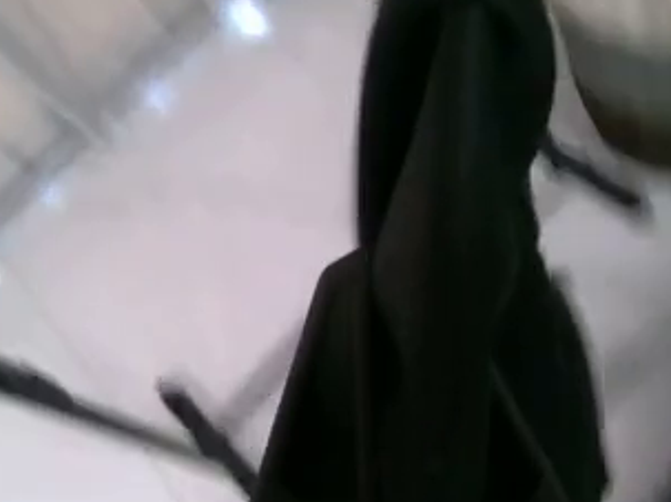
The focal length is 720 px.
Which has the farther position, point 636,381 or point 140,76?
point 140,76

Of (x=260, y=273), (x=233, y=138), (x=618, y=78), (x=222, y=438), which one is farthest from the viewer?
(x=233, y=138)

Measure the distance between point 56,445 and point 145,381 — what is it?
0.196 meters

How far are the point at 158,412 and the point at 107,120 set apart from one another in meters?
0.647

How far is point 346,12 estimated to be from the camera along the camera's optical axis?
1.486 m

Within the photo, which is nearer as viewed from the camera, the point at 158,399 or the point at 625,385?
the point at 625,385

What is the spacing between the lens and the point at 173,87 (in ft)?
5.008

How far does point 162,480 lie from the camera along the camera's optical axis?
1.153 meters

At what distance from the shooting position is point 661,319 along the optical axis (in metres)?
1.053

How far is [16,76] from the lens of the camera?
4.273ft

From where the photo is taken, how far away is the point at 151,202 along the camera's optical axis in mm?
1411

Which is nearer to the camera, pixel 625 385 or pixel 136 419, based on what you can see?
pixel 625 385

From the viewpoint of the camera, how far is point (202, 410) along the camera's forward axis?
1189 millimetres

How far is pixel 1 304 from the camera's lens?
1403 mm

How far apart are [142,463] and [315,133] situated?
0.673 meters

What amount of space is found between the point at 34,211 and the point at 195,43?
0.491 metres

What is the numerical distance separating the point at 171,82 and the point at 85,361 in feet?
2.017

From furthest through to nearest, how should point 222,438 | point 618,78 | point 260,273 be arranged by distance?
point 260,273 → point 222,438 → point 618,78

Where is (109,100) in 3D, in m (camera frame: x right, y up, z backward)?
(-0.470, 0.313, -1.510)

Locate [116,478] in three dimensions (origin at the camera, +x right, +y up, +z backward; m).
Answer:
(-0.369, -0.385, -1.179)

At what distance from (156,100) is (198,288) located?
46.3cm

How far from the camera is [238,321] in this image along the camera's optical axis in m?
1.246

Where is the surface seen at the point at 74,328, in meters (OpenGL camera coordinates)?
(-0.490, -0.147, -1.333)
